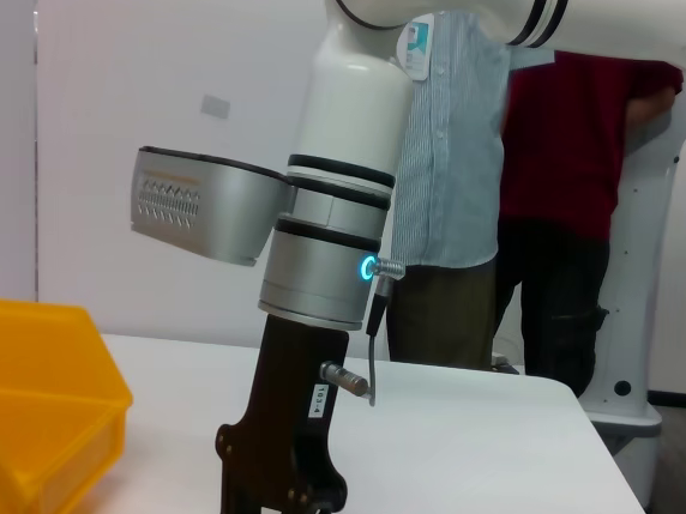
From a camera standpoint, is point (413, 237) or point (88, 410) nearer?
point (88, 410)

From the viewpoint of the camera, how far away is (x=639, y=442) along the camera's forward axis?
1.956 m

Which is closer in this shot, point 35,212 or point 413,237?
point 35,212

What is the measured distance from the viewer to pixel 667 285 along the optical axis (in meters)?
2.894

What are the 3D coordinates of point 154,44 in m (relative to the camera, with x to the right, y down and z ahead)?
(-0.200, -0.225, 0.776)

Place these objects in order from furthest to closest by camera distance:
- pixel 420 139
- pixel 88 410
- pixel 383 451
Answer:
pixel 420 139 → pixel 383 451 → pixel 88 410

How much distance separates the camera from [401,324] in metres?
1.158

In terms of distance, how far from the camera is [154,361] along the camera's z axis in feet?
2.450

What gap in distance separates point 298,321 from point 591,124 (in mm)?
1288

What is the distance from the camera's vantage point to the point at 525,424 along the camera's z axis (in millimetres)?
656

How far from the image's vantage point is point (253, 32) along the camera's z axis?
0.772 metres

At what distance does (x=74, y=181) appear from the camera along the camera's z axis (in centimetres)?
80.7

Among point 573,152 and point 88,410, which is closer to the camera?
point 88,410

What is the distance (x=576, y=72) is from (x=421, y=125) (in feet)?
1.990

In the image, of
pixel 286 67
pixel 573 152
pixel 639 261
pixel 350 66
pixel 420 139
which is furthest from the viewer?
pixel 639 261

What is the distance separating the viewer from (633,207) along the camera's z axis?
1.894 m

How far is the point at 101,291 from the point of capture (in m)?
0.831

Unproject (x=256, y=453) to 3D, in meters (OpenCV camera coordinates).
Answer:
(-0.045, 0.103, 0.382)

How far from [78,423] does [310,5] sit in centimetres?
48.9

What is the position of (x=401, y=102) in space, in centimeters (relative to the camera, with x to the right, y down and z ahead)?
(3.1, -8.3, 39.3)

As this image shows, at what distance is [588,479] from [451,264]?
1.833 ft

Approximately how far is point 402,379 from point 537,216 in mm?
918

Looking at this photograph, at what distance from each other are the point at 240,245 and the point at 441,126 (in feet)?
2.426
